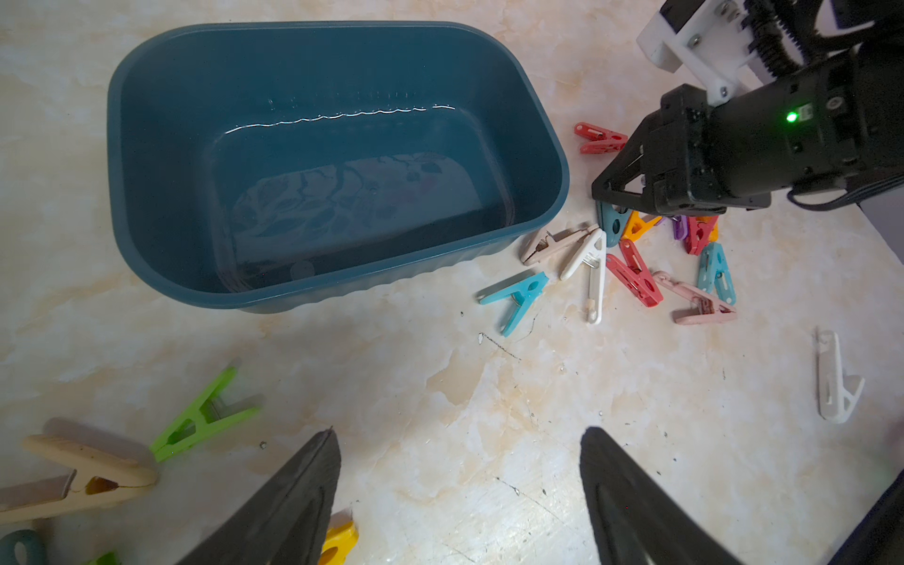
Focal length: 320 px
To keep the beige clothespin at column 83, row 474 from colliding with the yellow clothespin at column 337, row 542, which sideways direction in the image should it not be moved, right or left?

Right.

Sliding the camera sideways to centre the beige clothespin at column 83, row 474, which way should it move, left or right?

Left.

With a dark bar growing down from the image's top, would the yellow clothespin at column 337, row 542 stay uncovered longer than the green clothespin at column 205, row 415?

Yes.

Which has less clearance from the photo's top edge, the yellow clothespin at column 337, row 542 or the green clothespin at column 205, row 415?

The green clothespin.

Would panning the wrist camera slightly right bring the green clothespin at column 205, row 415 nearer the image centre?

No.

